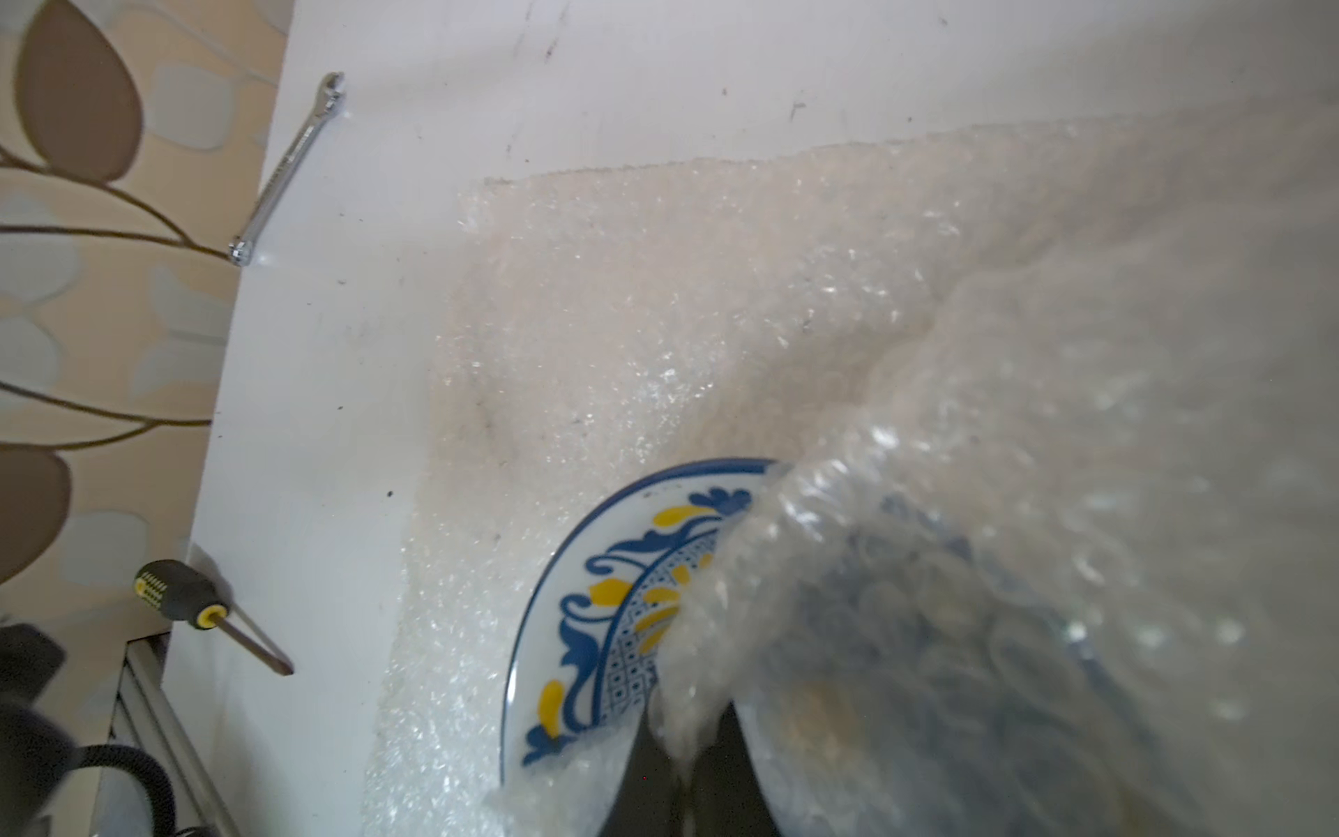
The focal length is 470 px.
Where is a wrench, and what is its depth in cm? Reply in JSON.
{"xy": [328, 94], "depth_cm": 31.8}
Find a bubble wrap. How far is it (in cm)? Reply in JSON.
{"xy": [667, 315], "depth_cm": 15.9}
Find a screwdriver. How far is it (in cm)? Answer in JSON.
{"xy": [174, 588], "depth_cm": 31.8}
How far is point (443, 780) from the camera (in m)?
0.19
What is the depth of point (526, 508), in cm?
18.1
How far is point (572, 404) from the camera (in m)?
0.17
